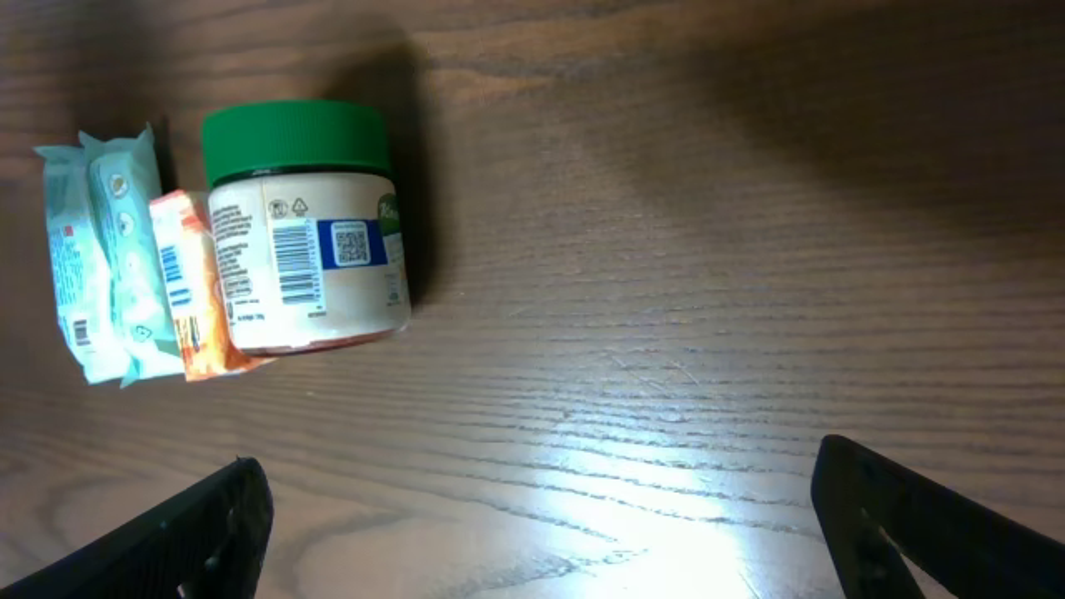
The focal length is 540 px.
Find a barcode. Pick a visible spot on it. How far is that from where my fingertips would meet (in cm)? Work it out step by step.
Where the fingertips would meet: at (526, 495), depth: about 9.5 cm
Barcode: at (293, 233), depth: about 17.7 cm
Ahead = object depth - fingertip depth = 17.7 - 9.5 = 8.2 cm
Right of the fingertips: about -7.7 cm
Down from the fingertips: about -5.6 cm
Distance = sqrt(ahead^2 + right^2 + down^2) = sqrt(8.2^2 + (-7.7)^2 + (-5.6)^2) = 12.6 cm
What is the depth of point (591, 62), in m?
0.20
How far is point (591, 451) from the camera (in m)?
0.21
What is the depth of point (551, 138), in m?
0.21
